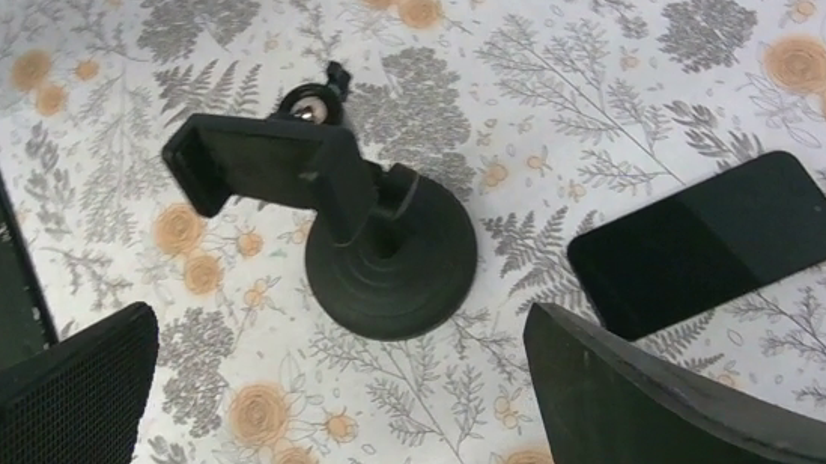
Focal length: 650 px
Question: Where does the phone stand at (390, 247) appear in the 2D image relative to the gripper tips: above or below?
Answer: above

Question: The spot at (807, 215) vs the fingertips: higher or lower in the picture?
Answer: higher

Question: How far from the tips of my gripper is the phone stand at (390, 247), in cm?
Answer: about 25.8 cm

